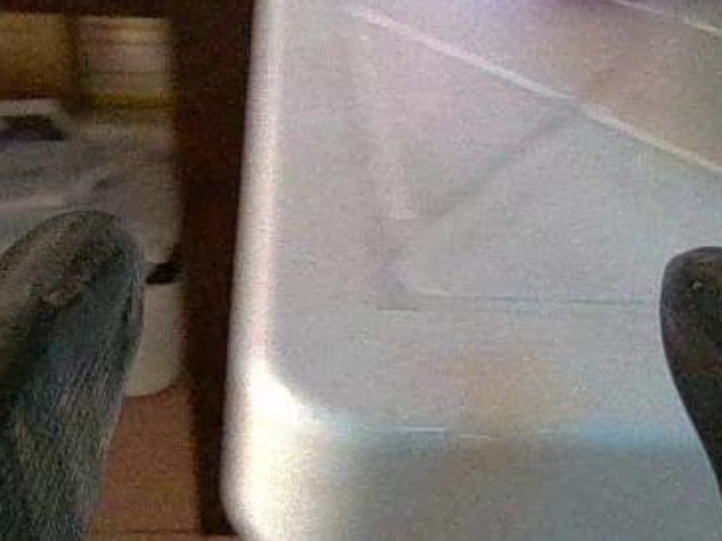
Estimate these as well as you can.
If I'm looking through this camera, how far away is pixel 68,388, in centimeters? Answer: That's 7.7 centimeters.
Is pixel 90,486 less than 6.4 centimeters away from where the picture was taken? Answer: Nope
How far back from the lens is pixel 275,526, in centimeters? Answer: The camera is 14.0 centimeters from pixel 275,526.
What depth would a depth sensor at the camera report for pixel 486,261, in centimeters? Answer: Roughly 16.8 centimeters from the viewpoint.
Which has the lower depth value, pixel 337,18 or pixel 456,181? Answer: Pixel 456,181, I think.
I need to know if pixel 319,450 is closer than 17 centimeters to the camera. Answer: Yep
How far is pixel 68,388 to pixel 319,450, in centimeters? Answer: Best guess: 6.1 centimeters.
